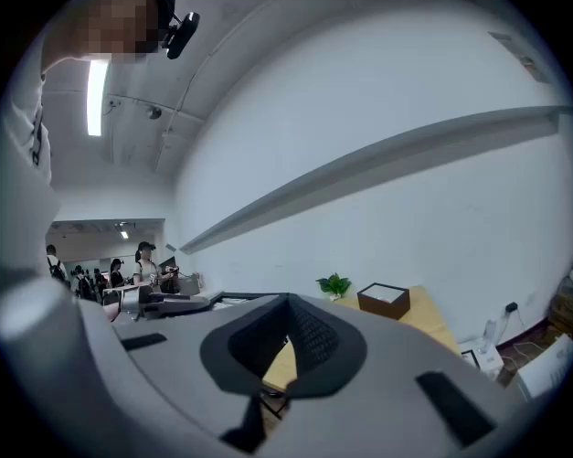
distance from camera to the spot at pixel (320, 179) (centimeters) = 87
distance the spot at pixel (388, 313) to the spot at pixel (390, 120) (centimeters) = 87
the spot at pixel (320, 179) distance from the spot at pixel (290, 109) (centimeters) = 56
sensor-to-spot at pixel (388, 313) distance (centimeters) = 43
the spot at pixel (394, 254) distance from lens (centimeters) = 64
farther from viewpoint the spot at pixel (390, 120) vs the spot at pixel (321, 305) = spot at pixel (390, 120)
